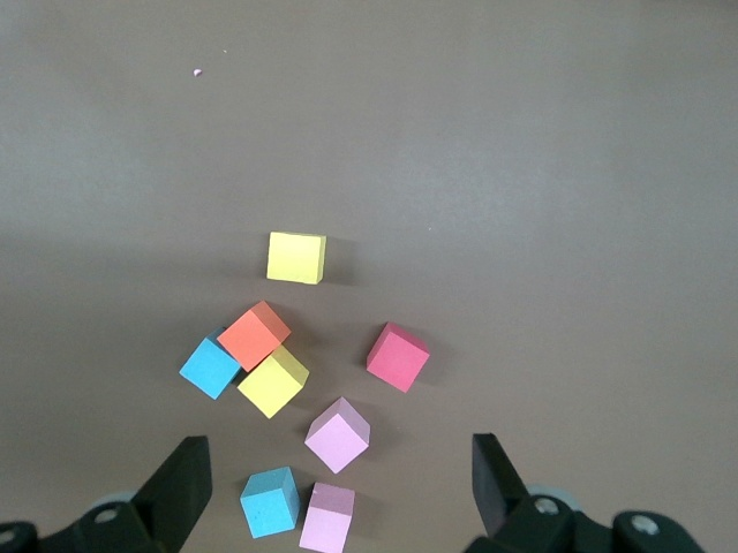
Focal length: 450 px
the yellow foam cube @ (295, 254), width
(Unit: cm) 6.7 centimetres
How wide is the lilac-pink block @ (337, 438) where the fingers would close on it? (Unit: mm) 76 millimetres
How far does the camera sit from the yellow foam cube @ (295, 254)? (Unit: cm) 54.9 centimetres
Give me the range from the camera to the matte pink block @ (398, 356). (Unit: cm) 55.9 centimetres
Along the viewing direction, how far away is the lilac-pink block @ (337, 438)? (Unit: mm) 570 millimetres
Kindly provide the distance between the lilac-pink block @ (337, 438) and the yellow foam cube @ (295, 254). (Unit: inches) 9.5 inches
